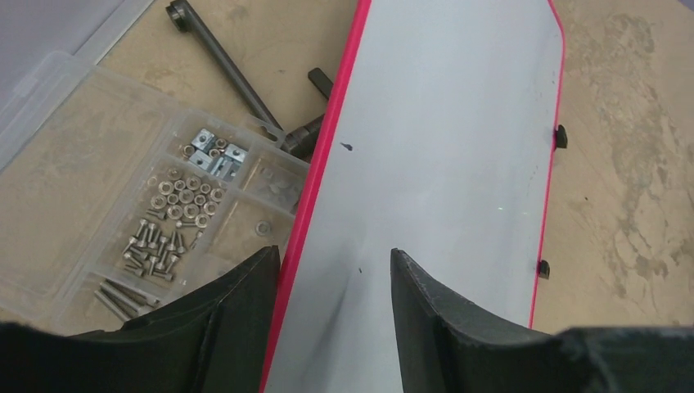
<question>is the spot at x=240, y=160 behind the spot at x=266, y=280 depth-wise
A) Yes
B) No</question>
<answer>A)</answer>
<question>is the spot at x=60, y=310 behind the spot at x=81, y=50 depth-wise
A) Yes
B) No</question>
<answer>B)</answer>
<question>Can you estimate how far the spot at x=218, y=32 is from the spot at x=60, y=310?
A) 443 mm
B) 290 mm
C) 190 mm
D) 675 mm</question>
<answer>B)</answer>
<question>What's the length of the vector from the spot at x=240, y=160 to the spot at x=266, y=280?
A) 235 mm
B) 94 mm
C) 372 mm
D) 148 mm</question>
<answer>A)</answer>
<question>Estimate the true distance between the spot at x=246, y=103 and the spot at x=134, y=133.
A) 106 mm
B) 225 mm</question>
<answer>A)</answer>
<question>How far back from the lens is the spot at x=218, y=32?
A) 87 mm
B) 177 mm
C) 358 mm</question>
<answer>C)</answer>
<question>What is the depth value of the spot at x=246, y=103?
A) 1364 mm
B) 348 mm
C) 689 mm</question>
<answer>B)</answer>
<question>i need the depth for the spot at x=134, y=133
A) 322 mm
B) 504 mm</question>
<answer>A)</answer>
